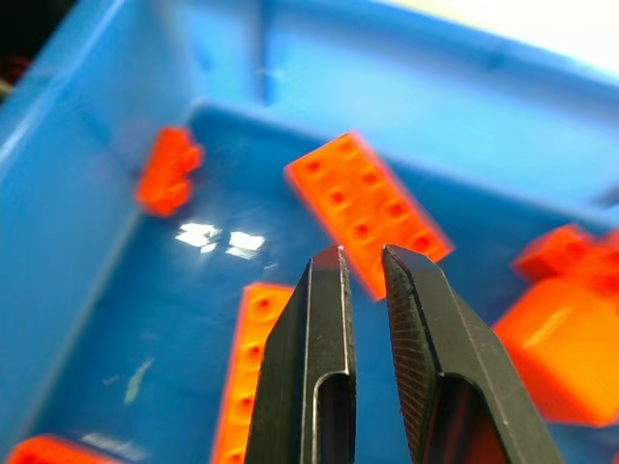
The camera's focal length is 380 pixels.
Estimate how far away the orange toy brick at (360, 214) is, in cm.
14.9
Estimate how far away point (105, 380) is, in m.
0.130
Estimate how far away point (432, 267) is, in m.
0.078
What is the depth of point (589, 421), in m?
0.111
